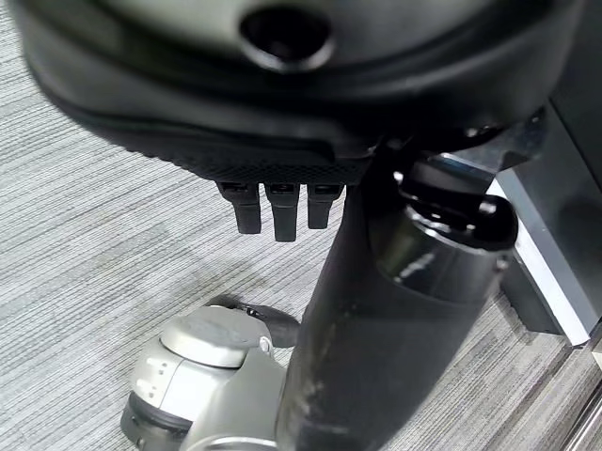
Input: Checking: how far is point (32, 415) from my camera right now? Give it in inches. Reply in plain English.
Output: Point (32, 415) lies at roughly 18.3 inches from the camera.
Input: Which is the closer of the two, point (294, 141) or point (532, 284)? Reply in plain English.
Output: Of the two, point (294, 141) and point (532, 284), the one nearest the camera is point (294, 141).
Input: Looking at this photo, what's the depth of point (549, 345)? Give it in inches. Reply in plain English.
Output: Point (549, 345) lies at roughly 30.5 inches from the camera.
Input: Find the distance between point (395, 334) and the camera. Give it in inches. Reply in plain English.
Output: Relative to the camera, point (395, 334) sits at a depth of 3.2 inches.
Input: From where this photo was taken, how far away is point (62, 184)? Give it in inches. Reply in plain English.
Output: Along the camera's viewing axis, point (62, 184) is 21.0 inches out.
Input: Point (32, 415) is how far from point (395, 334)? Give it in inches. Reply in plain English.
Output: The 3D distance between point (395, 334) and point (32, 415) comes to 26.9 inches.
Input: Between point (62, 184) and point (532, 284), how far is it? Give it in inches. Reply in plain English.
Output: The segment joining point (532, 284) and point (62, 184) has a length of 39.8 inches.
